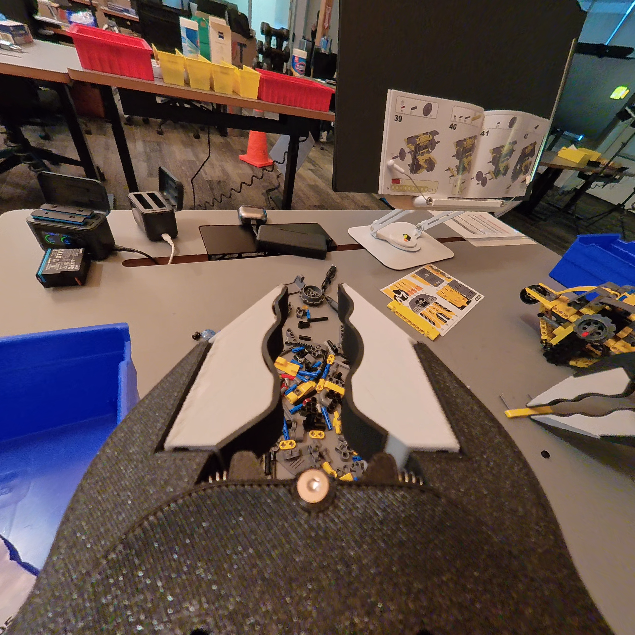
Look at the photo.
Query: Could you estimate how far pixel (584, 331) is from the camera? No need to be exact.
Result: 35 centimetres
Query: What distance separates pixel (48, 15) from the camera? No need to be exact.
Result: 230 centimetres
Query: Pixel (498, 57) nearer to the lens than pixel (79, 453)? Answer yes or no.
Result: no
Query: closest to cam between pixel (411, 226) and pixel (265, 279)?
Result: pixel (265, 279)
